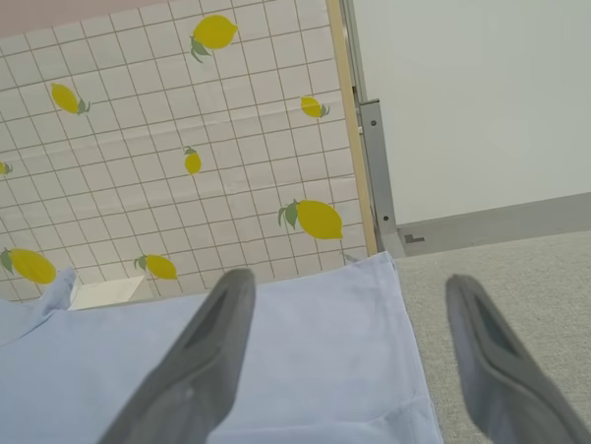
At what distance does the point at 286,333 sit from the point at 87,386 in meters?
0.14

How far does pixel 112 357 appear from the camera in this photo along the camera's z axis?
36.6 centimetres

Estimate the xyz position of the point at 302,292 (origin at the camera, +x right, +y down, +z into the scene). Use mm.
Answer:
(7, 59, 401)

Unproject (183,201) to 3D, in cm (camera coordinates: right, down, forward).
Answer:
(-20.8, -3.7, 93.8)

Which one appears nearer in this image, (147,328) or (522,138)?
(147,328)

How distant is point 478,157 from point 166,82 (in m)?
0.64

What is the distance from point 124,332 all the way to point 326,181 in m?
0.56

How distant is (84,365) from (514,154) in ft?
3.06

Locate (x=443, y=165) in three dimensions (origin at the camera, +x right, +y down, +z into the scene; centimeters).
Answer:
(32.2, -12.0, 103.3)

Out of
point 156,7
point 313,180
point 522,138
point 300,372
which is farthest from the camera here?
point 522,138

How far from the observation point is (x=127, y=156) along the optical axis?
0.91 meters

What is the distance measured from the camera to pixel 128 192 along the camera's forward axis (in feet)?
3.07

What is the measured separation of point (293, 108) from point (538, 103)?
0.51 meters

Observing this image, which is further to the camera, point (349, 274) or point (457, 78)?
point (457, 78)

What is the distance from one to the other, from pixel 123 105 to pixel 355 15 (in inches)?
17.87

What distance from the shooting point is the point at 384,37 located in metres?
0.94

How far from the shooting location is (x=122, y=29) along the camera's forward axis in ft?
2.69

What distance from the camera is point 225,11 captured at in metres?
0.80

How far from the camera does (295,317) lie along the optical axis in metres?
0.37

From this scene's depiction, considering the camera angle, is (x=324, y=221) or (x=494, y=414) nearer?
(x=494, y=414)

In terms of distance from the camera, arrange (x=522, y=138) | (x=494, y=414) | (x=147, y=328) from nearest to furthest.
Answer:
(x=494, y=414) < (x=147, y=328) < (x=522, y=138)

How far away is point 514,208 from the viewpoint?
1.12 m

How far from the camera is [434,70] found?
3.130ft
